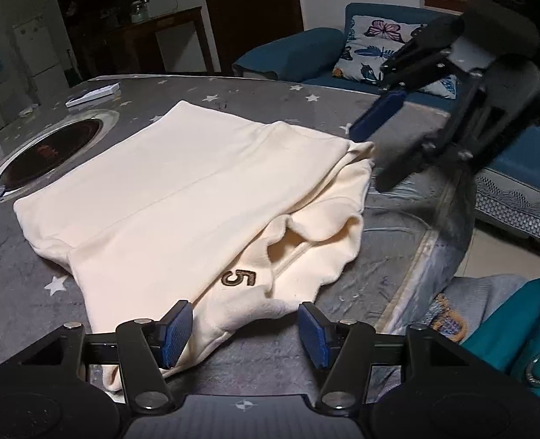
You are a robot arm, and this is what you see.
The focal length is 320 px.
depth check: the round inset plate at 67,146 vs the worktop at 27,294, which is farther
The farther one is the round inset plate.

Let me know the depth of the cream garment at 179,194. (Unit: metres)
Close to 0.25 m.

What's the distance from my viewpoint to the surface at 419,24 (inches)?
Close to 50 in.

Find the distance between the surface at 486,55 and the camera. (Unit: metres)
Depth: 0.16 m.

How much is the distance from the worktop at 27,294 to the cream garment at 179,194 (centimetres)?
The distance is about 16 cm.

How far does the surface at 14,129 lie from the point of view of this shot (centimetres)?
That's 70 cm.

